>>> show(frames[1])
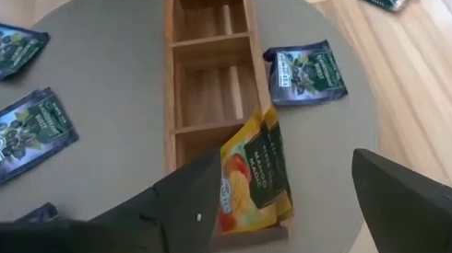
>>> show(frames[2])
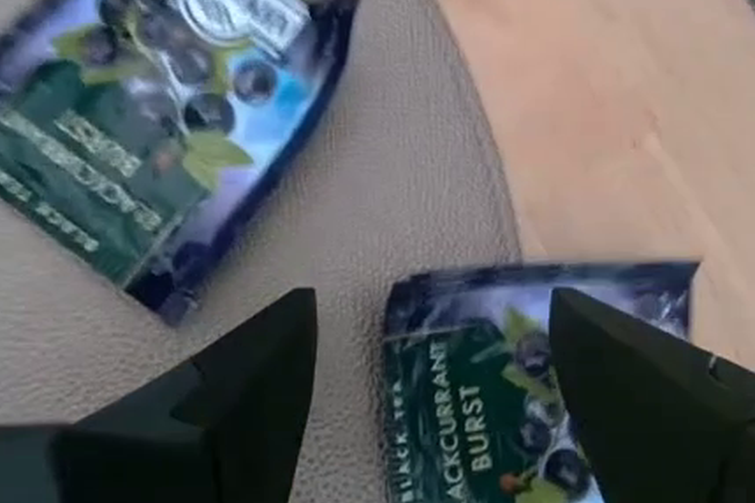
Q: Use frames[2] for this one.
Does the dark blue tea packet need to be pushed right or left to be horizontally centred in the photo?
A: Right
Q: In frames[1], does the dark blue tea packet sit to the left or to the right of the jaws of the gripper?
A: Left
